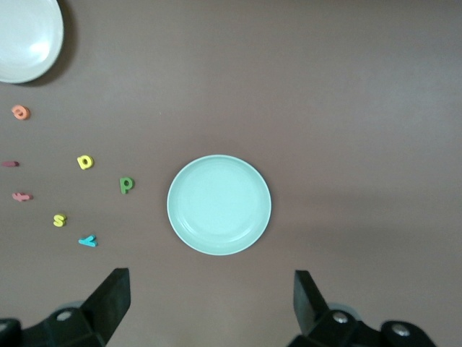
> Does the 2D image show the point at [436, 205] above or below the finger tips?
Above.
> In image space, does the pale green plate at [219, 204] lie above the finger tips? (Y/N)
Y.
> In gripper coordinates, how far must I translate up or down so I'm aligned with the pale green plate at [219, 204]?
Down: 4.5 cm.
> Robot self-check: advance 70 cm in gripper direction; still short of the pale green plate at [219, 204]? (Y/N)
N.
